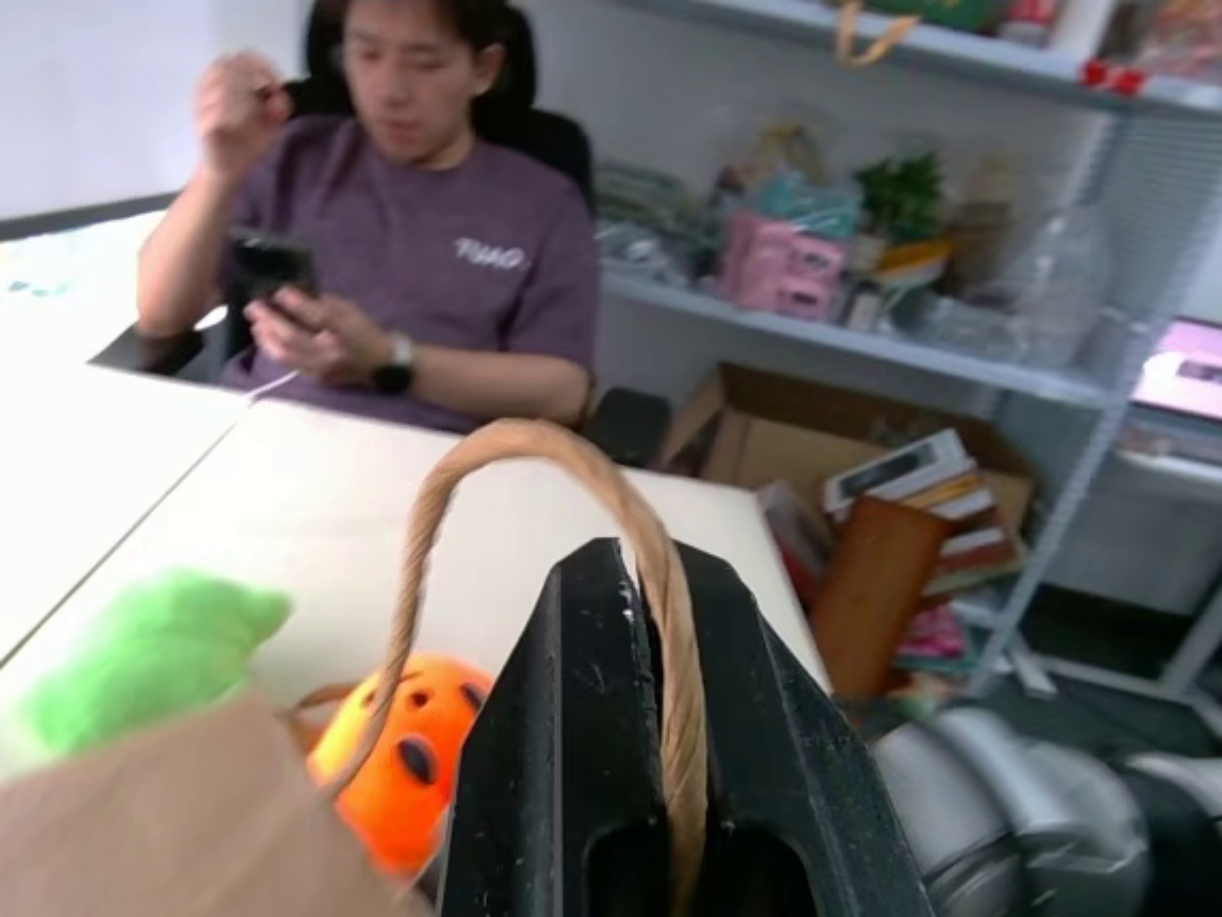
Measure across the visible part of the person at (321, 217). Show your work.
True size ≈ 50.4 cm
Edges: (165, 217), (591, 217)
Size in pixels = 591 - 165 = 426 px
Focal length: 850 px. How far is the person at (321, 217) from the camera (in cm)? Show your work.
Distance from the camera = focal length × true size / size in pixels = 850 × 50.4 / 426 = 100.6 cm
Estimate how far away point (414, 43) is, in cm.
92.3
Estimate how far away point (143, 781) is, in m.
0.208
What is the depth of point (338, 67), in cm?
106.8
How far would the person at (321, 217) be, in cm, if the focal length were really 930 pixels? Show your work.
Distance from the camera = focal length × true size / size in pixels = 930 × 50.4 / 426 = 110.0 cm
